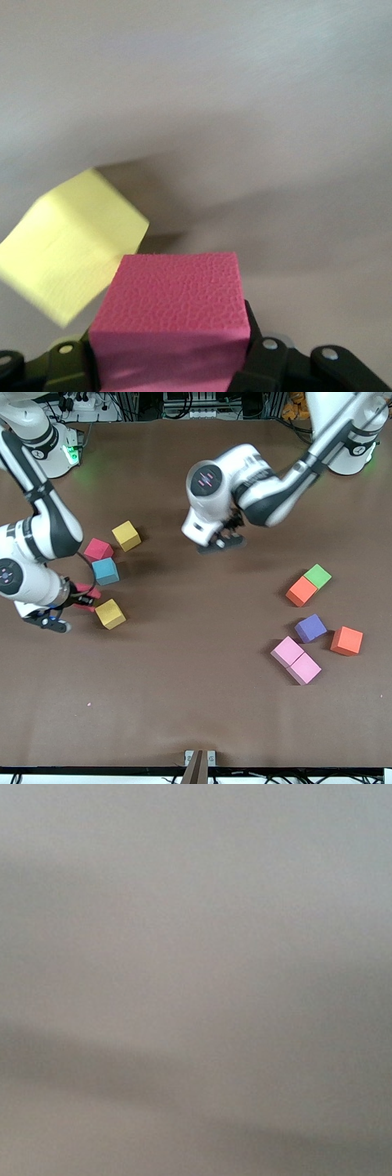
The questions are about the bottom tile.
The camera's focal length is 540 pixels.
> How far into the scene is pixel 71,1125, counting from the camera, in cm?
28.0cm
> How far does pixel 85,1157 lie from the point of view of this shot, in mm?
284mm
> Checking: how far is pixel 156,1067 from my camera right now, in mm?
270mm
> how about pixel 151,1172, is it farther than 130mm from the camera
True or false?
true
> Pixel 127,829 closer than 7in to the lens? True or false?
false
